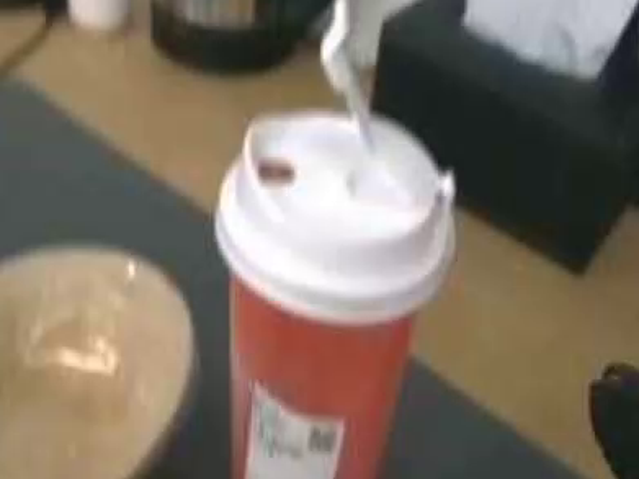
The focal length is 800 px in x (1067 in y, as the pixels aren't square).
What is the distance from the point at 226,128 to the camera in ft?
2.381

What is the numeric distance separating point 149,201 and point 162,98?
13.7 cm

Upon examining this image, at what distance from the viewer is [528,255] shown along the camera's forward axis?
0.654m

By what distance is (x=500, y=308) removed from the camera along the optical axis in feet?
1.989

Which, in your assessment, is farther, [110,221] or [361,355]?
[110,221]

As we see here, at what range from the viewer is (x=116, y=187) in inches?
25.25

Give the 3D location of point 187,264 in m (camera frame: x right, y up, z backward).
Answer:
(-0.100, -0.014, -0.585)

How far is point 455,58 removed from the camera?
0.652 metres

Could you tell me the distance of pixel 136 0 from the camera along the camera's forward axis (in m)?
0.880

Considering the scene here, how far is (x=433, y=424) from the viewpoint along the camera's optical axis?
0.514 meters

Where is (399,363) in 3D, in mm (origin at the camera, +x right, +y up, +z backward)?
(30, -37, -316)

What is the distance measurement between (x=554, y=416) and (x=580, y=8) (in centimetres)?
25.0

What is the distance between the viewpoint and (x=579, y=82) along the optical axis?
646mm

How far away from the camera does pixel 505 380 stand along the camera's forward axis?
0.552 m

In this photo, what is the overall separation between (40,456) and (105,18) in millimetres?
470

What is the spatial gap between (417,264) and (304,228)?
0.138 feet

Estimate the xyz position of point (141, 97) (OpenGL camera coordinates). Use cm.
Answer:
(-16.9, 10.0, -74.1)

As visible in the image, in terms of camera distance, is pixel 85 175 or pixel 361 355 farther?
pixel 85 175

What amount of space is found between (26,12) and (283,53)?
0.280 m

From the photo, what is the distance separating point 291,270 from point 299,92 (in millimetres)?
523
